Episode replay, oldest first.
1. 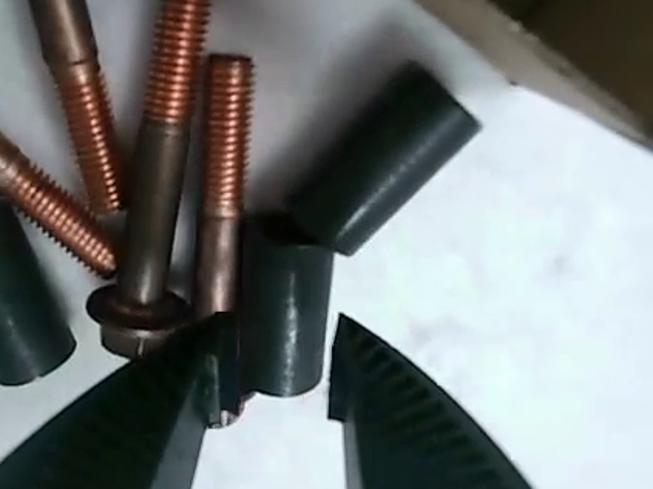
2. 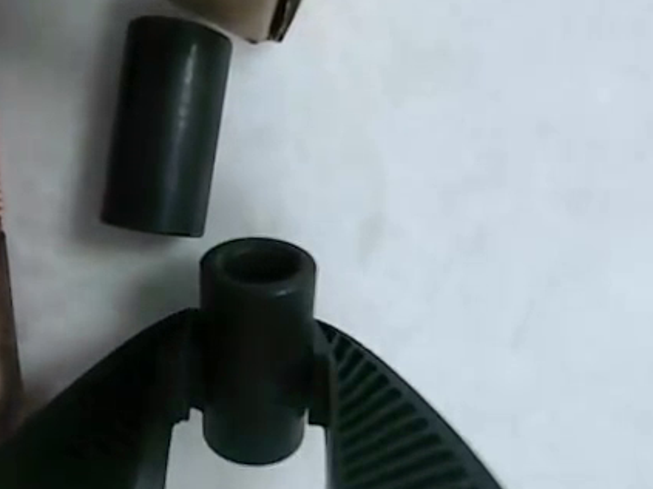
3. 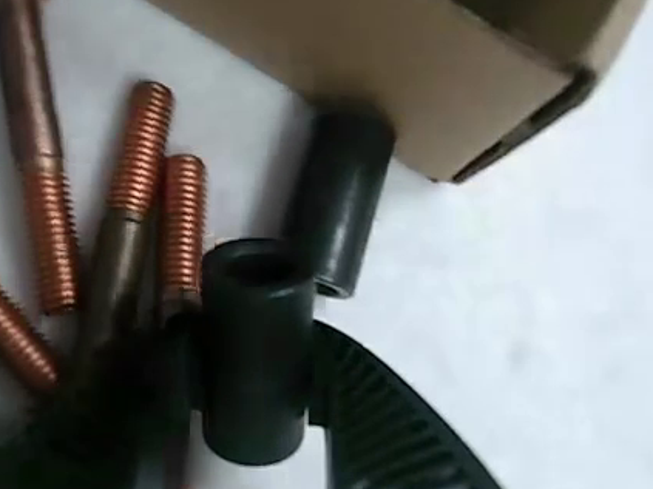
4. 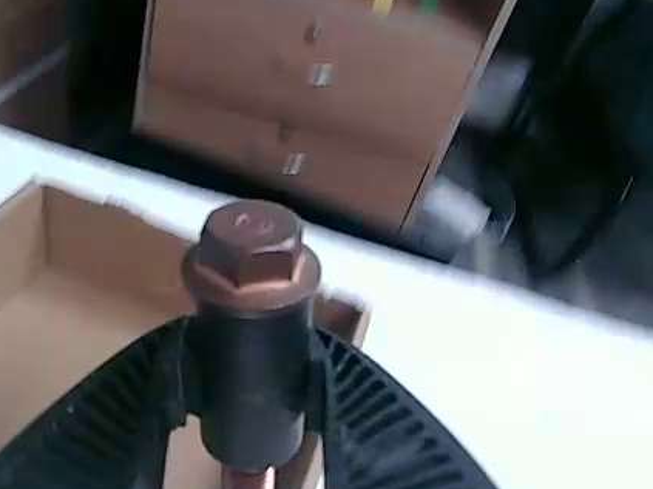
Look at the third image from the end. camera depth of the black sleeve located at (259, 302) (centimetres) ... 10.7
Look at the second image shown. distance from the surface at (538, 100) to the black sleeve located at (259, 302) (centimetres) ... 6.8
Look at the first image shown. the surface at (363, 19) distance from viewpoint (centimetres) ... 12.8
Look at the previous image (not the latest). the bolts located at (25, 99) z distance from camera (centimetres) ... 12.9
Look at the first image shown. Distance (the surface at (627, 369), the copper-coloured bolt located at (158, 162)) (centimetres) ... 11.5
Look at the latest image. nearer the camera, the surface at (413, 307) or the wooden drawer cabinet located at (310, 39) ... surface at (413, 307)
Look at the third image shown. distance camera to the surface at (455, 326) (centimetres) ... 15.1
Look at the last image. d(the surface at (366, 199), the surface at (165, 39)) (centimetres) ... 35.6
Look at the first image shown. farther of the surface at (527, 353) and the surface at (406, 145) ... surface at (527, 353)
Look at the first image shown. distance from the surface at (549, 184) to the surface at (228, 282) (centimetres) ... 6.7
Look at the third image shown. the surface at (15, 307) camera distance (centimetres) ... 12.8
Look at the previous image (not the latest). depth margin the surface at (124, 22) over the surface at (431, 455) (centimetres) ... 4.8
